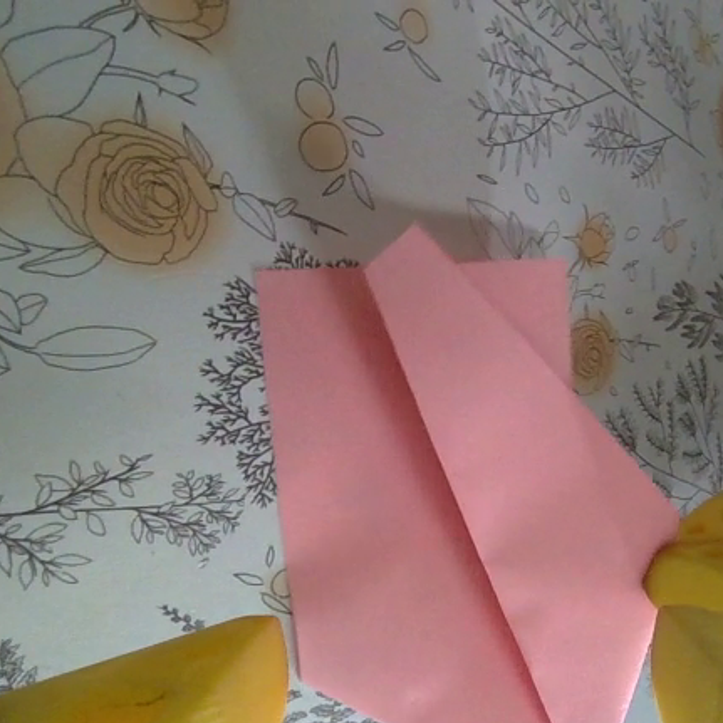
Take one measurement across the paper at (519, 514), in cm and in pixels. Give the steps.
Physical span ~ 9.8 cm
Edge pixels: (284, 539), (663, 499)
Apparent span = sqrt((663 - 284)**2 + (539 - 499)**2) = 381 px
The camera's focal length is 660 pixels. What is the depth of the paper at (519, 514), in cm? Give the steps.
Distance = focal length * physical span / apparent span = 660 * 9.8 / 381 = 17.0 cm
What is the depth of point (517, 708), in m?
0.193
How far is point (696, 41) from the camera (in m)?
0.249
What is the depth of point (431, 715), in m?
0.186
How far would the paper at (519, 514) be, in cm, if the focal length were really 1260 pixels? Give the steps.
Distance = focal length * physical span / apparent span = 1260 * 9.8 / 381 = 32.4 cm
